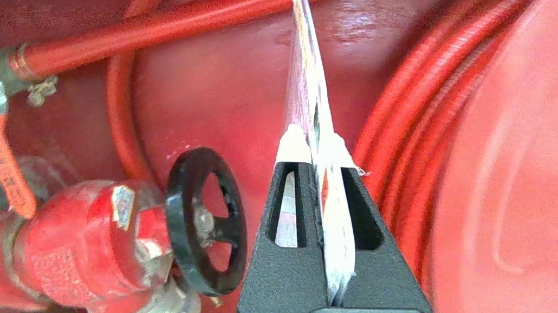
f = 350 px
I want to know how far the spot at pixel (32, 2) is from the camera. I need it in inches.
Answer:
About 12.3 inches from the camera.
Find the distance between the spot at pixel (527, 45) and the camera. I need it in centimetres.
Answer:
About 18.0 centimetres from the camera.
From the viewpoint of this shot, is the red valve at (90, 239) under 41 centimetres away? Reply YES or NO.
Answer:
YES.
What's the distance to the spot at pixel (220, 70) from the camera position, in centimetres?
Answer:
31.6 centimetres.
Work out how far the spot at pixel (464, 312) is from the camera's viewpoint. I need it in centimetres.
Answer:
Maybe 22.4 centimetres.
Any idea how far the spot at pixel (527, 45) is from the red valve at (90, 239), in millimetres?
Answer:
It comes to 294 millimetres.
